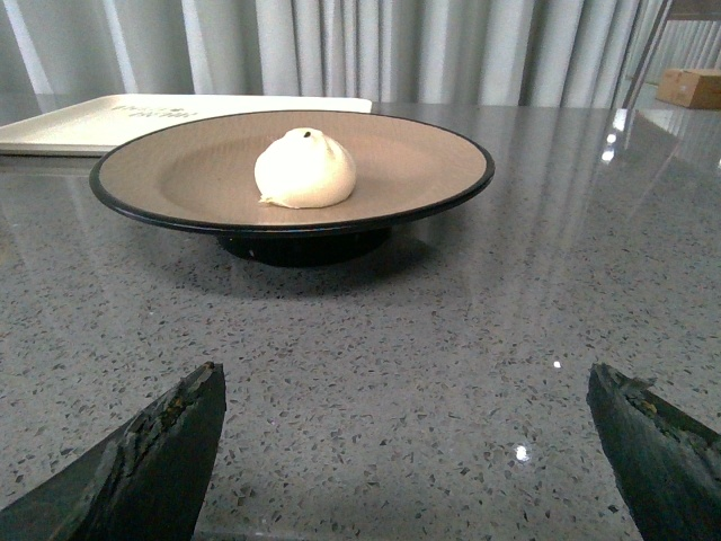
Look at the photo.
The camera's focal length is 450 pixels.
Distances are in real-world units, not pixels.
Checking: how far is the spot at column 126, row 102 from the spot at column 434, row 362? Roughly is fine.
Somewhere around 67 cm.

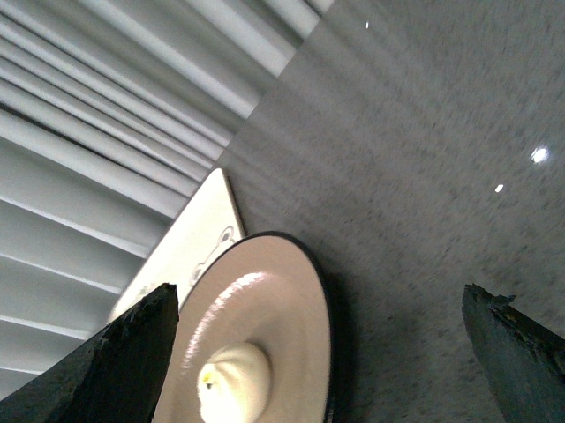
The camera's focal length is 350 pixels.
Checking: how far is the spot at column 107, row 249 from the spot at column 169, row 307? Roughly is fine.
Somewhere around 73 cm.

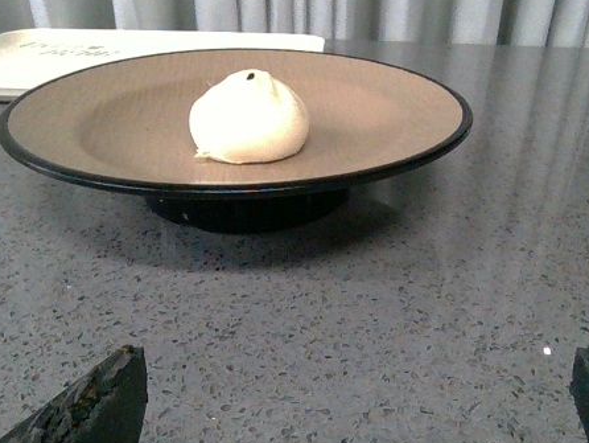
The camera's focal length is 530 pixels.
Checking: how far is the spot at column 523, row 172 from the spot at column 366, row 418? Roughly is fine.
Somewhere around 22 cm.

